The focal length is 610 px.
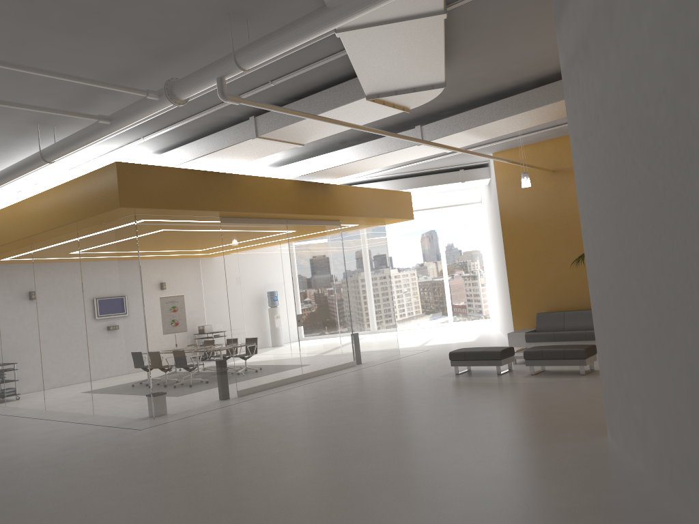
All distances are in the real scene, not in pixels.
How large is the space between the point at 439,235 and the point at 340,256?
931 cm

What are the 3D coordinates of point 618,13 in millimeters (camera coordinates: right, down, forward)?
(1845, -1709, 4158)

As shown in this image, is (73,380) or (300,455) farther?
(73,380)

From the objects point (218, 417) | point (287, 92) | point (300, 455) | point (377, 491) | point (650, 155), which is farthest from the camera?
point (218, 417)

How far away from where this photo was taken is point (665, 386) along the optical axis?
13.4ft

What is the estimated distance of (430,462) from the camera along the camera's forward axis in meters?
5.69

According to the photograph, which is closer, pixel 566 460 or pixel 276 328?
pixel 566 460

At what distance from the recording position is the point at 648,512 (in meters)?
4.04

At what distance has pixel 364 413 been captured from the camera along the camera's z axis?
8258 mm

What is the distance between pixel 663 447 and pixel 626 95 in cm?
248

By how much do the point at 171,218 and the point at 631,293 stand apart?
7.71 meters

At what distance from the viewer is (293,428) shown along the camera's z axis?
25.6 ft

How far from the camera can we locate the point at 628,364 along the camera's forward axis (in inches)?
193

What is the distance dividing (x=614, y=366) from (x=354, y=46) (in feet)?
12.8

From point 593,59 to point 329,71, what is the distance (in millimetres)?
3702

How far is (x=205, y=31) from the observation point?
6215 millimetres

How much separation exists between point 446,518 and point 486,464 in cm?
127

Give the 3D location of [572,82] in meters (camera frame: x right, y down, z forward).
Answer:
(2.09, -1.68, 5.67)

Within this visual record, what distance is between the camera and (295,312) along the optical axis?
12.3m

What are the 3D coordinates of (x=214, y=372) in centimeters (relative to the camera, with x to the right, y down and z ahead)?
(-235, 192, 1056)

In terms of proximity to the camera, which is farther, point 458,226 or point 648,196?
point 458,226

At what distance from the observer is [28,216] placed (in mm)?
10922

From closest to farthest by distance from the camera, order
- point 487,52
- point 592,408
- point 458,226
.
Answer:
point 592,408 → point 487,52 → point 458,226
